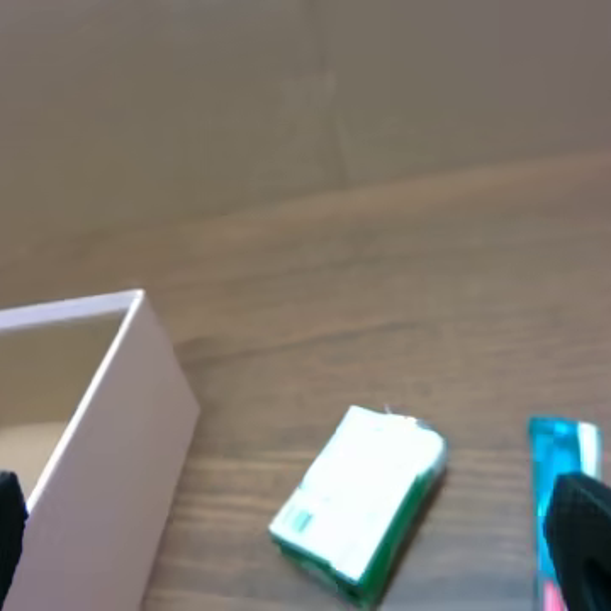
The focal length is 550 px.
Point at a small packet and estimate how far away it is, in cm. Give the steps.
Position in the image: (343, 525)
Edge pixels: (316, 575), (421, 421)
Apparent size = sqrt((421 - 316)**2 + (575 - 421)**2) = 186 px
Real size ~ 9.4 cm
Distance from the camera = focal length * real size / apparent size = 550 * 9.4 / 186 = 27.8 cm
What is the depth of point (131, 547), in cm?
27.7
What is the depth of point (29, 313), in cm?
35.1
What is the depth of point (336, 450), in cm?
29.6
